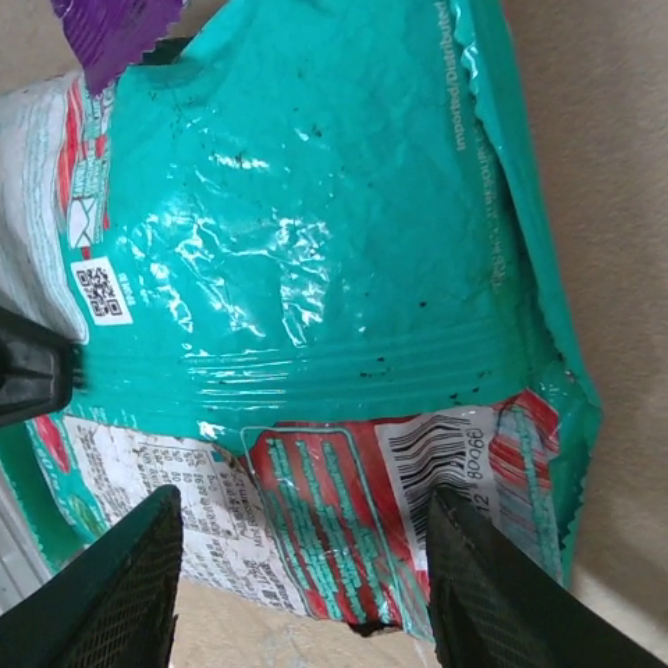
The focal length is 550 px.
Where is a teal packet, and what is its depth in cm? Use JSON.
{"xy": [284, 237], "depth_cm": 7.4}
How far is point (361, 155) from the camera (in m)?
0.07
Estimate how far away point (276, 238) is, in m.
0.07
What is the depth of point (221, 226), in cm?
7.8
